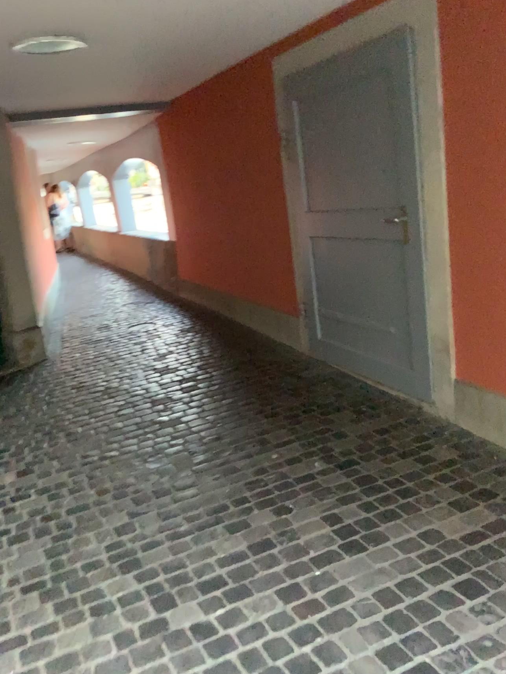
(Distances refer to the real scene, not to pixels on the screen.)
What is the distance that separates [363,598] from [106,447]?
1.77 m

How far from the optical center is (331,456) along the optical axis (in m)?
3.01

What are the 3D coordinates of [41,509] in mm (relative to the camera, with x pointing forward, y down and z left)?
(2798, 765, 935)

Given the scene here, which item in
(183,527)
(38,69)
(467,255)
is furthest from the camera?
(38,69)

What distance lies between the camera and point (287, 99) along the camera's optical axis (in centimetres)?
403

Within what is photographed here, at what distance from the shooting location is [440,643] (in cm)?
184

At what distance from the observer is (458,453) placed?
2.91m

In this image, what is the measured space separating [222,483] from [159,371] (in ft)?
5.98

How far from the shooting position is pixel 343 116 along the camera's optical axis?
3512mm

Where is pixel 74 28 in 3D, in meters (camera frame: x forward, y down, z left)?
(2.93, -1.47, 0.85)

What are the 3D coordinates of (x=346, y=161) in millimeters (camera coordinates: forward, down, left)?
(3588, -1012, -537)

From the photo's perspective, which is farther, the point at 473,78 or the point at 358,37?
the point at 358,37

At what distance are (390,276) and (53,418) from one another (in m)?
2.20

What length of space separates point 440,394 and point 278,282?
6.12ft

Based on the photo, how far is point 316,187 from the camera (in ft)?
13.0

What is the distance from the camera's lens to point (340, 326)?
4.10m

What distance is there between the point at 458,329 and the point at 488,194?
0.69m

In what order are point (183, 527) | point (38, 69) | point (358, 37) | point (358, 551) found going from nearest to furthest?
1. point (358, 551)
2. point (183, 527)
3. point (358, 37)
4. point (38, 69)

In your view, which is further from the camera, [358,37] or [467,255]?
[358,37]

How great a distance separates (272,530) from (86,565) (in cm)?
71

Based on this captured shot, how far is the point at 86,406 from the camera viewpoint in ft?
13.2

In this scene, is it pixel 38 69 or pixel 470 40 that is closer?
pixel 470 40

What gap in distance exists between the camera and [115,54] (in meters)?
3.56
